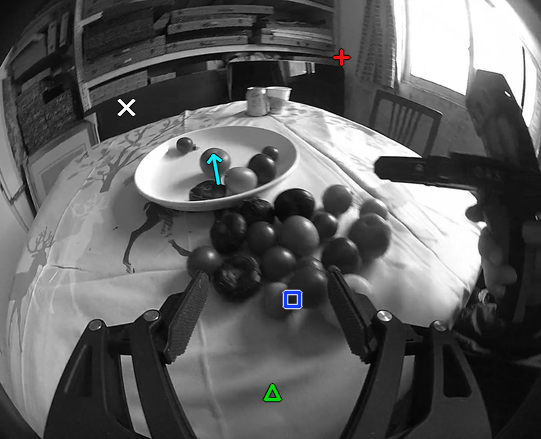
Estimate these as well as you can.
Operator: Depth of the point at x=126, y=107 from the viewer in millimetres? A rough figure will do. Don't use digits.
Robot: Eight hundred ninety-eight millimetres
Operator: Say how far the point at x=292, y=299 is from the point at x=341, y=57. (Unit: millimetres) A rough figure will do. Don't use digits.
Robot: One thousand nine hundred sixty-five millimetres
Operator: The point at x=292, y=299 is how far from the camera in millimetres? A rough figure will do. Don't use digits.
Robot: One hundred thirty-seven millimetres
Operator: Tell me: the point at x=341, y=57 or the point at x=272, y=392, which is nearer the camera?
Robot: The point at x=272, y=392
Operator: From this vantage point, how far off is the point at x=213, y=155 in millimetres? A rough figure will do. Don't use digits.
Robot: Two hundred seventy-four millimetres
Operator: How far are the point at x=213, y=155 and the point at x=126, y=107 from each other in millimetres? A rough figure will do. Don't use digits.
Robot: One thousand one hundred sixty-one millimetres
